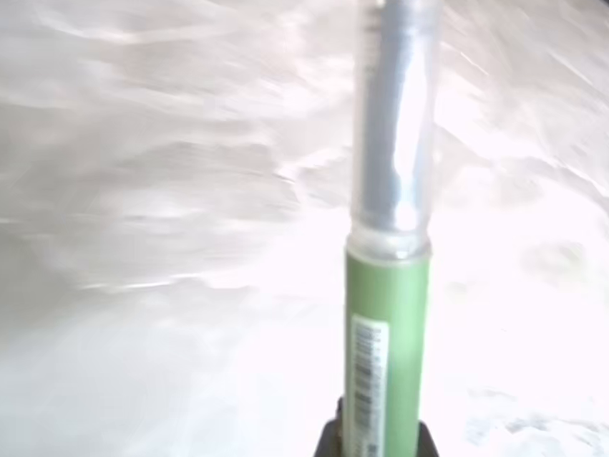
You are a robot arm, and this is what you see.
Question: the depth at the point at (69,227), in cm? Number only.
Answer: 21.5

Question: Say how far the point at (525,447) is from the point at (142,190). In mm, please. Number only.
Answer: 232

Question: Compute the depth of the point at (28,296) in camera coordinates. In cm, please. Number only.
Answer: 20.8

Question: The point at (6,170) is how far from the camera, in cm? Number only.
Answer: 21.2

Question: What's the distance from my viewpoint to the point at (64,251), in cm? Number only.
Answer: 21.4

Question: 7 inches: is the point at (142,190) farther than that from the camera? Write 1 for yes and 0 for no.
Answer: 1

